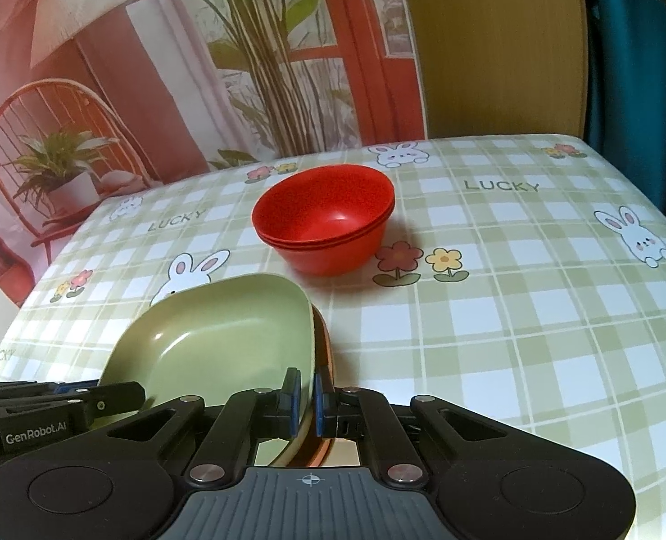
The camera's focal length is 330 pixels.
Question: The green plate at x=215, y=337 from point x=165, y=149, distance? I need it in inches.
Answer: 19.7 inches.

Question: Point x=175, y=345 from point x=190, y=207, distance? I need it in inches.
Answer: 11.6 inches.

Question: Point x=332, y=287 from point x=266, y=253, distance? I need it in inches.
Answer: 3.5 inches.

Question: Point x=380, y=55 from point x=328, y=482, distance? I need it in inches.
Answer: 20.6 inches.

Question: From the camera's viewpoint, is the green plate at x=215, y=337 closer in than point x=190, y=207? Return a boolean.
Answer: True

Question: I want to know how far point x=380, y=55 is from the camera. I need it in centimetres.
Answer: 42.6 centimetres.

